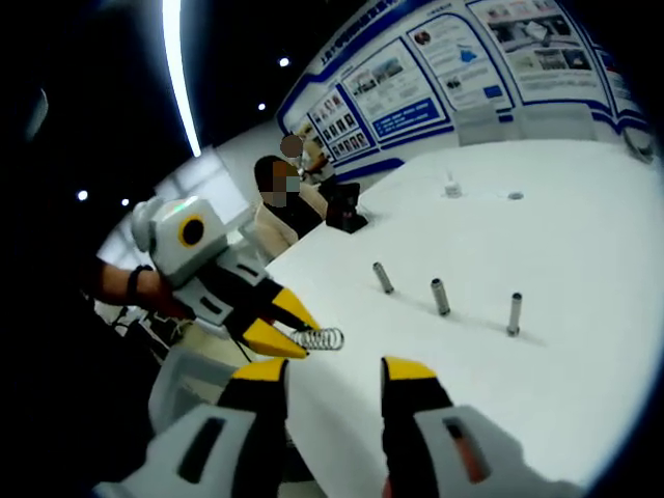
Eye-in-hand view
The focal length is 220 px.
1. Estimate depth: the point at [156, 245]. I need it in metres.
0.14
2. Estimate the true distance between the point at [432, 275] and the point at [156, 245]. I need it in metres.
0.36
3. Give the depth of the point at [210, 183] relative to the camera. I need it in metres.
3.84
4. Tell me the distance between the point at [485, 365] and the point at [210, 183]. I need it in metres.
4.90
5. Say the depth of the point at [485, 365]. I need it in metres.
0.17
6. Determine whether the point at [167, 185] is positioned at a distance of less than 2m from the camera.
nope
